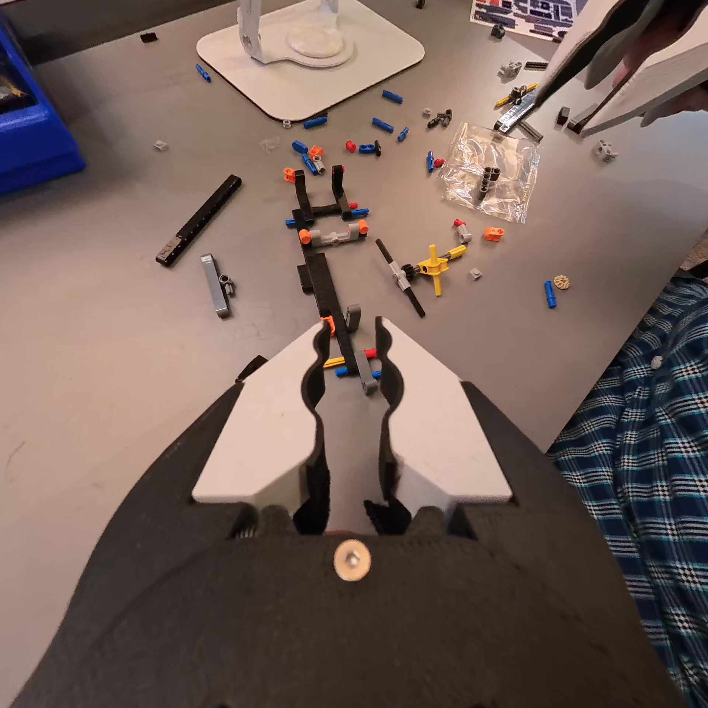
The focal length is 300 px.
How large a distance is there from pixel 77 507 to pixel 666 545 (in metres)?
0.325

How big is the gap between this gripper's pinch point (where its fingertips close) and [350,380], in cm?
6.7

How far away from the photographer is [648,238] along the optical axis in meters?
0.282

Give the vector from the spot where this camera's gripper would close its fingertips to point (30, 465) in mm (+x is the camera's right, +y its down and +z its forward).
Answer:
(-190, 81, 23)

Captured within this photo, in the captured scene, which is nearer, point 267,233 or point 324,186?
point 267,233

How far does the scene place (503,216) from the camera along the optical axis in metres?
0.274

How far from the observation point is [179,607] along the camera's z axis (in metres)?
0.044

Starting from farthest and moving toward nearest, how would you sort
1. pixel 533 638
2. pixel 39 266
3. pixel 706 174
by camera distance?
pixel 706 174 > pixel 39 266 > pixel 533 638

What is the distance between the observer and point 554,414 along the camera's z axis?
8.38 inches

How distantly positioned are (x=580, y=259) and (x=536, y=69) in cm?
29.0

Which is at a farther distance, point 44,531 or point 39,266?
point 39,266

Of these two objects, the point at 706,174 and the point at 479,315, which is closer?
the point at 479,315

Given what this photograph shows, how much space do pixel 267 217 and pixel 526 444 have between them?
10.05 inches

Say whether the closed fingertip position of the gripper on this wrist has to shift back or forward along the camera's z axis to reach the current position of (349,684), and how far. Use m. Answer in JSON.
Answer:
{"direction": "back", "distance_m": 0.114}

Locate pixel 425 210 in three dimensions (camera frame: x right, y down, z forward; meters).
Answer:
(0.066, -0.132, 0.272)

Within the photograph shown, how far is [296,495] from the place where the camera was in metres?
0.070

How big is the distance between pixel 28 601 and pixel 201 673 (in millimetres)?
206

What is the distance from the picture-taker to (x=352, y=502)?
7.17 inches

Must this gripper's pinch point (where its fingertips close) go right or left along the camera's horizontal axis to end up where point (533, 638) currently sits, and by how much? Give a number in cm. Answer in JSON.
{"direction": "right", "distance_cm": 2.5}

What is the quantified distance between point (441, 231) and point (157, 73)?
13.22 inches

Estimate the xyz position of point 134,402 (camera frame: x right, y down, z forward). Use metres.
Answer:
(-0.142, 0.031, 0.192)

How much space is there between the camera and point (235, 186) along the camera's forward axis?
25.7cm

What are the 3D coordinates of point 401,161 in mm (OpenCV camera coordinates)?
(47, -189, 292)

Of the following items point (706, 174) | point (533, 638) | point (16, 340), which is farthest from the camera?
point (706, 174)

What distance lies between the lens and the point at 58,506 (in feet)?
0.552

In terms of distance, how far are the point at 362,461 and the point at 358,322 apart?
0.093 m

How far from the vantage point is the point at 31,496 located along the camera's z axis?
0.554ft
